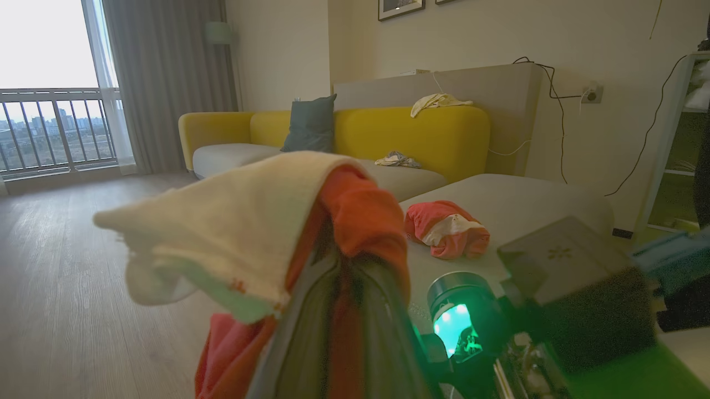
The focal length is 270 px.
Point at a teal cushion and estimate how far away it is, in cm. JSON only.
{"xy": [309, 137], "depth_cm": 194.8}
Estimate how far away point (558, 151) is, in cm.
149.7
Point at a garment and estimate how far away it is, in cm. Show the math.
Position in the image: (442, 228)
Opposite edges: (412, 205), (478, 255)
Span in pixels = √((478 − 412)² + (255 − 205)²) = 83 px
Actual span ≈ 15.9 cm
Distance from the camera = focal length × actual span / span in pixels = 270 × 15.9 / 83 = 51.7 cm
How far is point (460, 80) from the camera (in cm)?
153.7
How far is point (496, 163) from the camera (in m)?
1.492
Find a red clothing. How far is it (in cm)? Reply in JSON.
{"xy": [361, 206], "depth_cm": 8.8}
